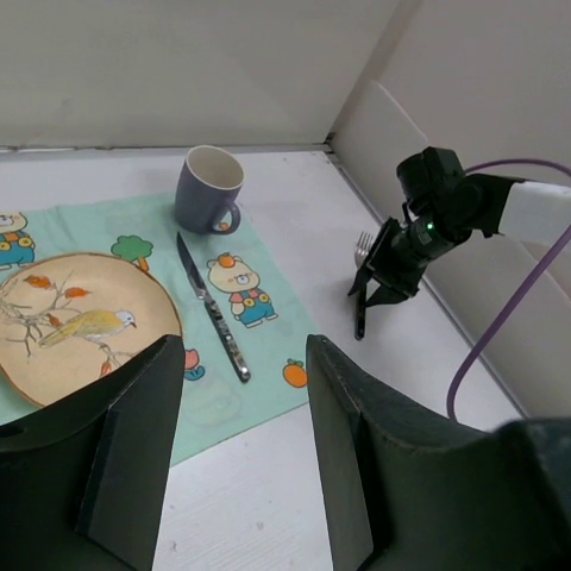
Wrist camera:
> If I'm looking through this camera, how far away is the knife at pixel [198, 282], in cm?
61.2 cm
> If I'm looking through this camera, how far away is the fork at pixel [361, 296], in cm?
70.3 cm
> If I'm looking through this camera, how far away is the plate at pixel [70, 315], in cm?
50.9 cm
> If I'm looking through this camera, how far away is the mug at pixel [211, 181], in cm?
64.3 cm
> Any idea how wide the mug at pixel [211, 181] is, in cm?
8.3 cm
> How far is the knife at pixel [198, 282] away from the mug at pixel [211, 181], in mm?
144 mm
